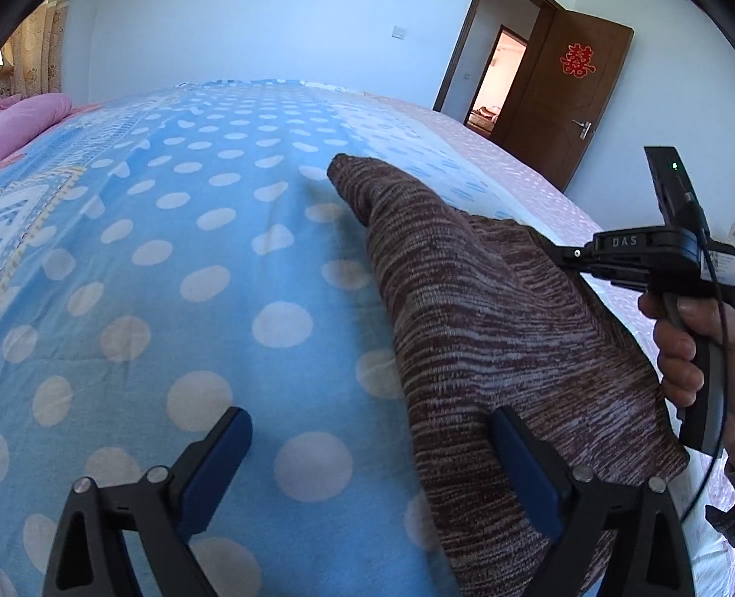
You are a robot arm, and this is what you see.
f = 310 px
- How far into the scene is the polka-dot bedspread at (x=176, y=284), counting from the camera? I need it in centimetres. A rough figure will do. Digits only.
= 15
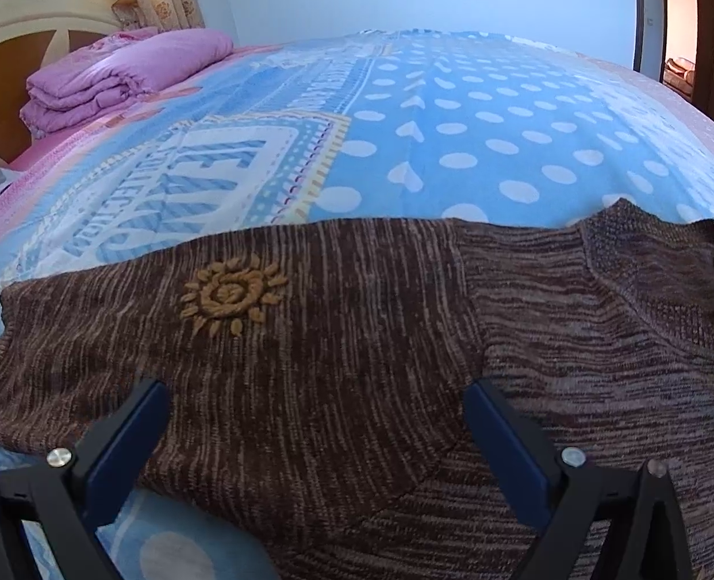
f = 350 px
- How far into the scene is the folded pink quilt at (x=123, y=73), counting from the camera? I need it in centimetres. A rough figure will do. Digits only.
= 52
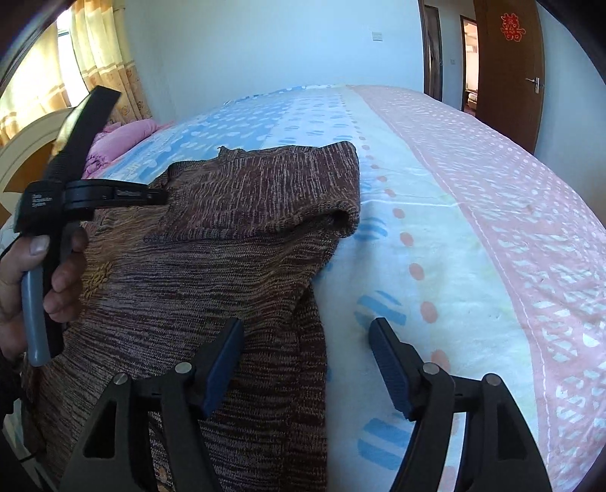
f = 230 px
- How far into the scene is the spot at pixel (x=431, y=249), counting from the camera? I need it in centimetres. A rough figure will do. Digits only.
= 15
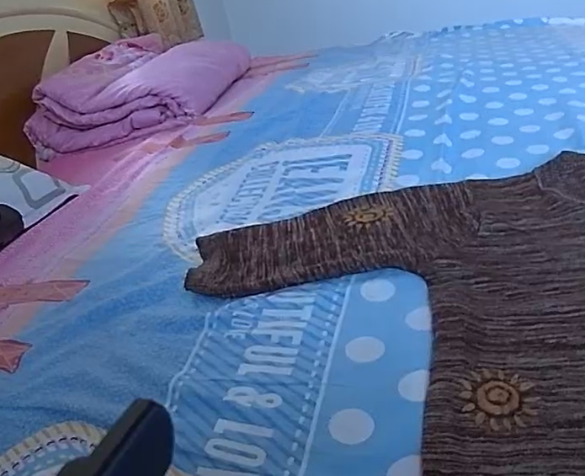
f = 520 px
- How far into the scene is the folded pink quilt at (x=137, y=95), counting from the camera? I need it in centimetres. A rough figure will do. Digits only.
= 111
